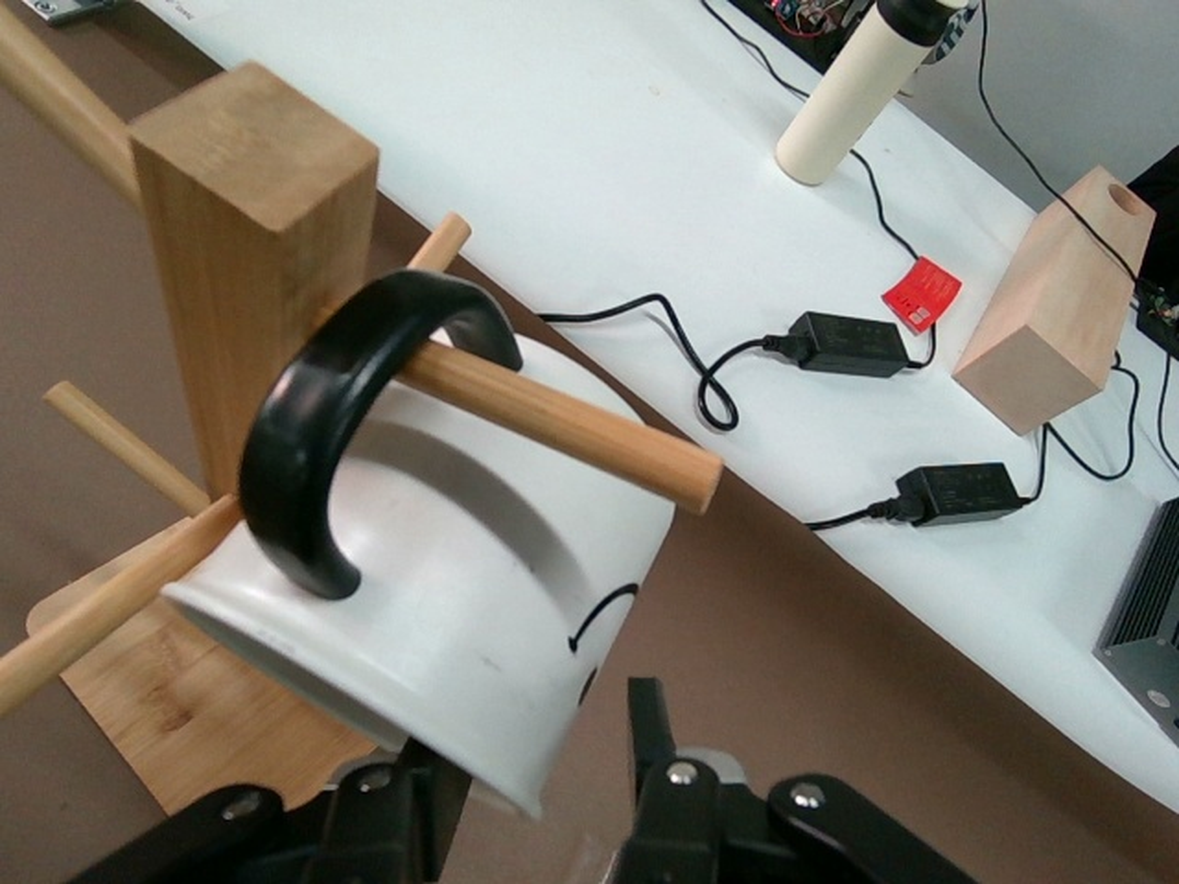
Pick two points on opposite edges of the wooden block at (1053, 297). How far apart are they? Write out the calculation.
Actual size ≈ 14.6 cm
Endpoints: (1005, 273), (1121, 333)
Size in the image = √((1121 − 1005)² + (333 − 273)²) = 131 px
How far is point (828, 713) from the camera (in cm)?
48.2
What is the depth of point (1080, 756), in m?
0.544
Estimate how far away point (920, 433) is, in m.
0.665
